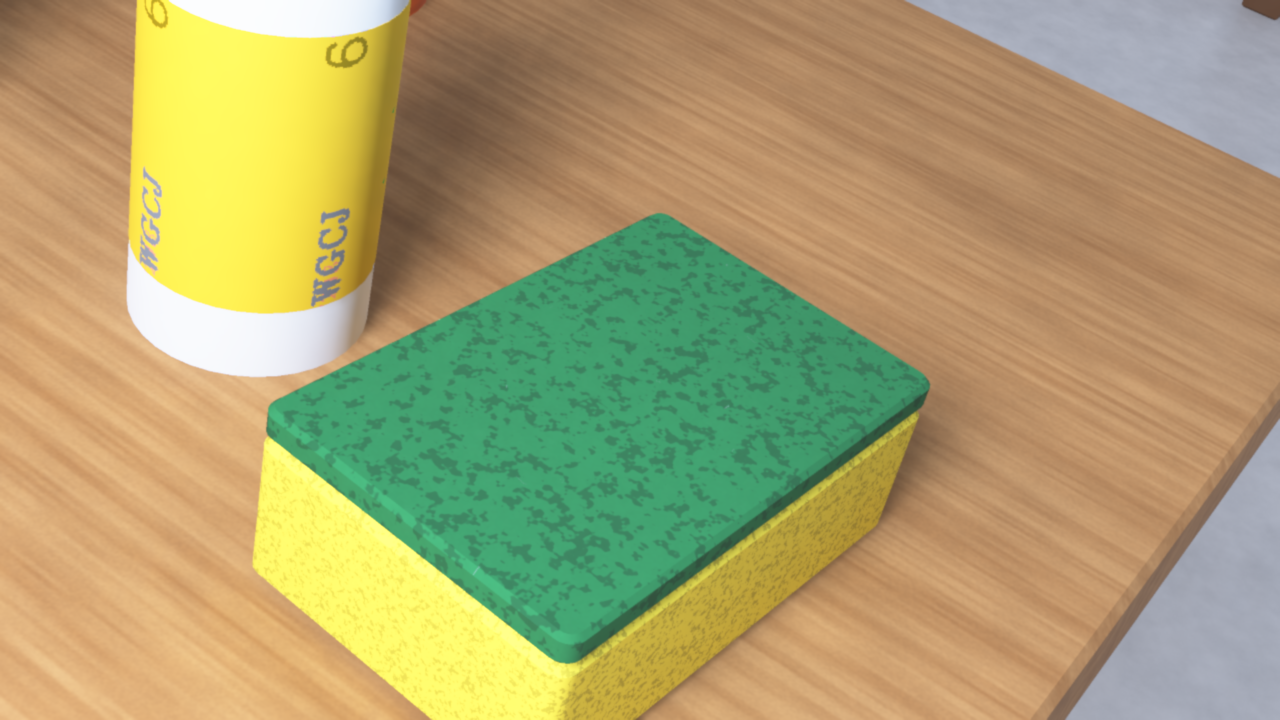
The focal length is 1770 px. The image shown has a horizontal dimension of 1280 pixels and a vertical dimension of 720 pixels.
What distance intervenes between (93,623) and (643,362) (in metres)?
0.099

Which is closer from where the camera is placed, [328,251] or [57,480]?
[57,480]

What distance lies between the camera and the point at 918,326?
0.396 metres

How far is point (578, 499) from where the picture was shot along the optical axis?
27.1 centimetres

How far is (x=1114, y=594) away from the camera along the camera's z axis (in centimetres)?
33.6

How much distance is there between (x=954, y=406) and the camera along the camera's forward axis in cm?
37.4

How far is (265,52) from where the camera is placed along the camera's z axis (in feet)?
0.963

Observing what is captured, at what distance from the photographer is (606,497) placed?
0.895 feet

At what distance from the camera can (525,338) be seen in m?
0.301

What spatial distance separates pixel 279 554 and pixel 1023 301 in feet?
0.656

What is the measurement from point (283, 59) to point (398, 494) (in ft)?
0.263

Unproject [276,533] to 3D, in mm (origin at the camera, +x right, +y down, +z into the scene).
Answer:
(-59, 28, 285)

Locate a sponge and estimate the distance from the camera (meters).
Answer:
[581, 479], 0.275 meters

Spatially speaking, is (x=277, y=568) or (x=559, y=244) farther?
(x=559, y=244)

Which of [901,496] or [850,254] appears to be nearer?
[901,496]

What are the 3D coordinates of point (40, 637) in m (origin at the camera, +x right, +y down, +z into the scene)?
(-0.093, 0.043, 0.275)

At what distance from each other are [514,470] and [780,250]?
0.151 m

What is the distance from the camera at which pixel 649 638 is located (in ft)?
0.884
